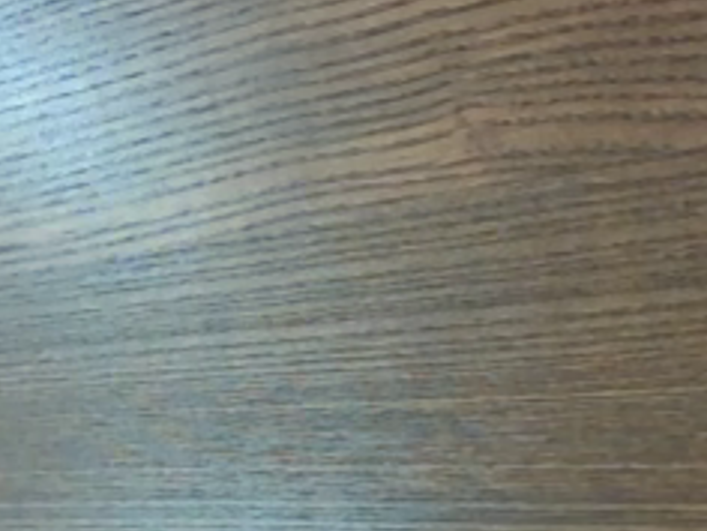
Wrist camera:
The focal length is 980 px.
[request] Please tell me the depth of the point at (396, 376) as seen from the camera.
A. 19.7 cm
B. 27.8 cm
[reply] A
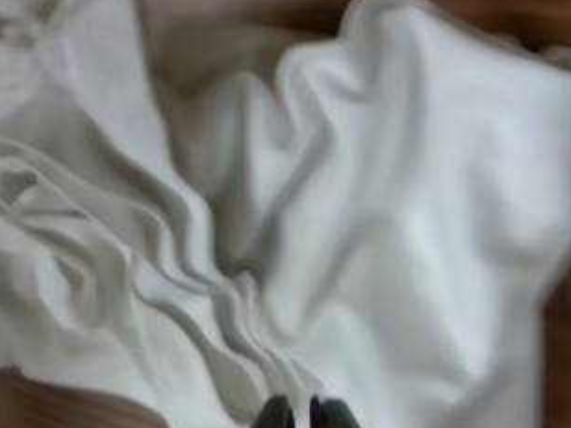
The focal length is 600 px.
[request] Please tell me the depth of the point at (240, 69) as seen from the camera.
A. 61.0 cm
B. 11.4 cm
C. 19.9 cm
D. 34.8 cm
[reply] C
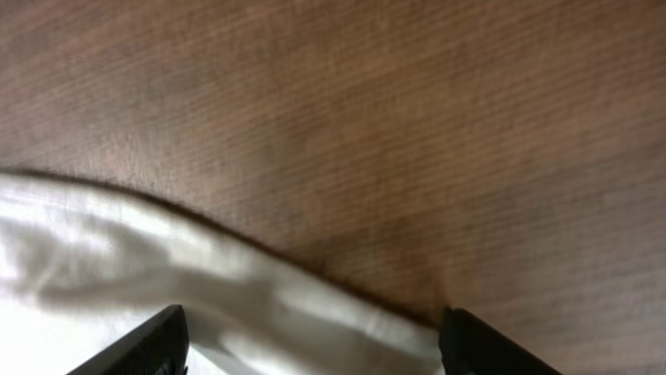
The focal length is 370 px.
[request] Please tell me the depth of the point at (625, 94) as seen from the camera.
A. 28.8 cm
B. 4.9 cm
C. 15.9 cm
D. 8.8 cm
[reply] D
